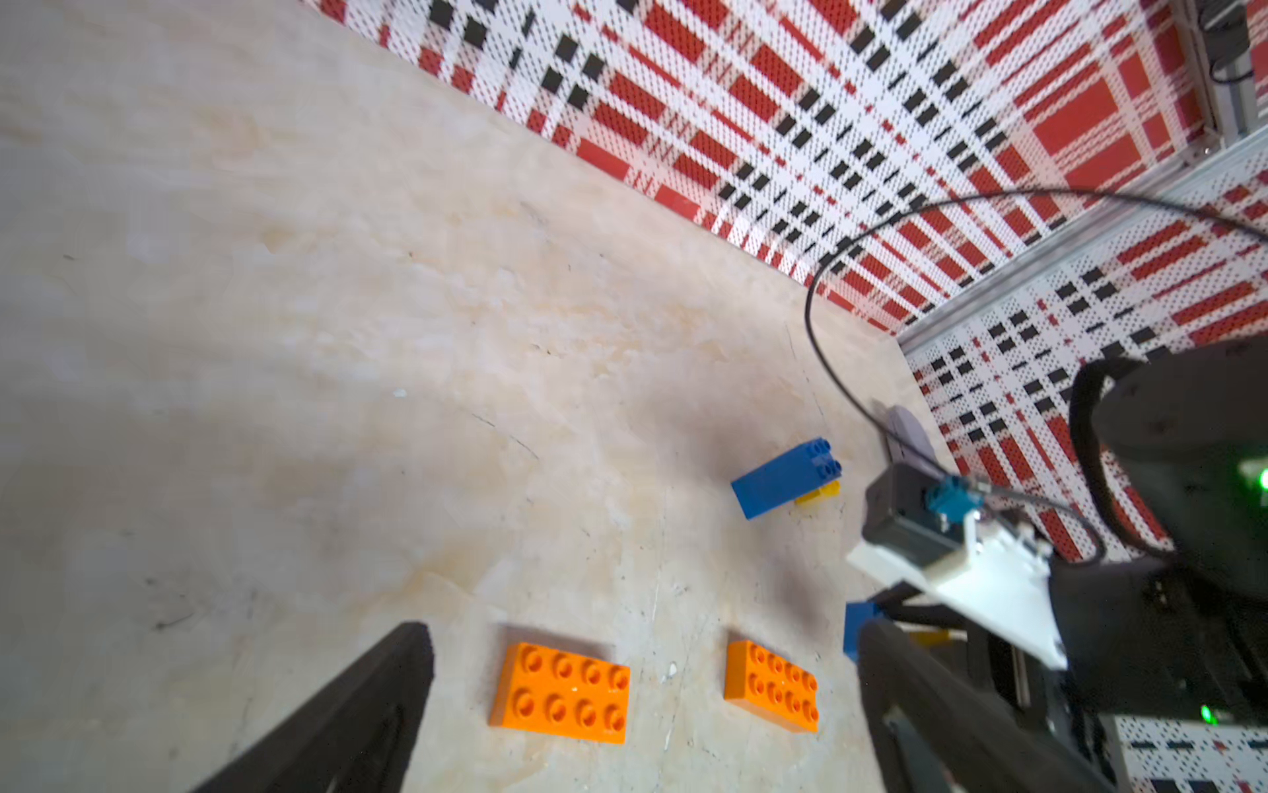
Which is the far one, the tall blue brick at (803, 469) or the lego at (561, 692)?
tall blue brick
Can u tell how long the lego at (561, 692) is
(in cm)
6.5
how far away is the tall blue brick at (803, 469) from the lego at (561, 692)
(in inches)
8.4
